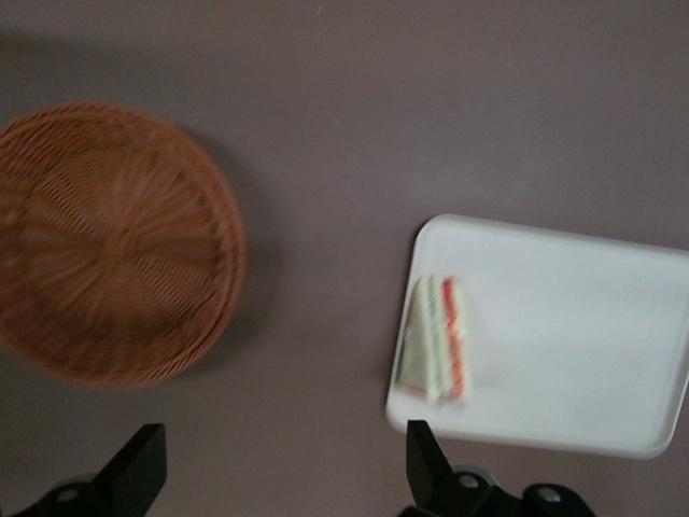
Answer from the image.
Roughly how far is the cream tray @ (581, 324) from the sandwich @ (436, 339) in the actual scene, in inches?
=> 7.6 inches
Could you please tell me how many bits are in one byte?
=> Eight bits
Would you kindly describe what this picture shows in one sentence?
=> A round brown wicker basket sits on a plain greyish surface to the left of a white rectangular tray holding a wedge-shaped sandwich, with two black gripper fingers at the bottom edge.
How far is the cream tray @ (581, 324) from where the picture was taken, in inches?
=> 20.3 inches
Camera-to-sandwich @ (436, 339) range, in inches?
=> 18.8 inches
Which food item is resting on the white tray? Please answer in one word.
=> Sandwich
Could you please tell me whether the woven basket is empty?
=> Yes, the woven basket is empty.
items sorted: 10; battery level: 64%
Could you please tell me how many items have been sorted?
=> 10 items
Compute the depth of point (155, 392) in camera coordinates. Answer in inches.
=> 19.6 inches
